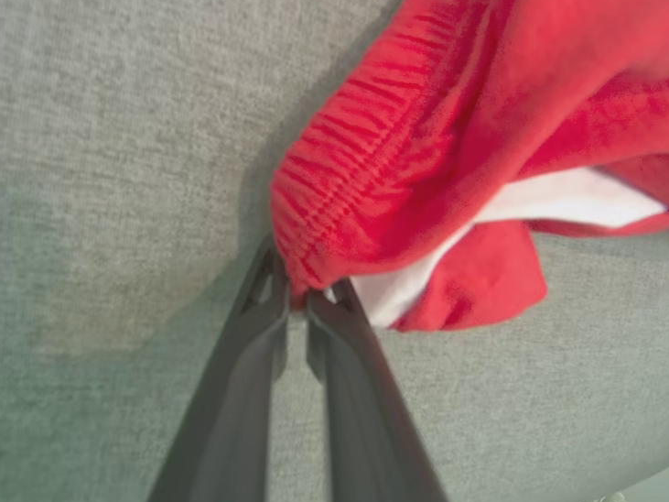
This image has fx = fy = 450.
| range the spot at pixel (2, 432) to the spot at pixel (40, 327) (mm) | 21 |
| range the spot at pixel (282, 231) to the spot at pixel (290, 269) (mm) | 9 |
| range the spot at pixel (202, 179) to the spot at pixel (117, 146) (mm) | 17 |
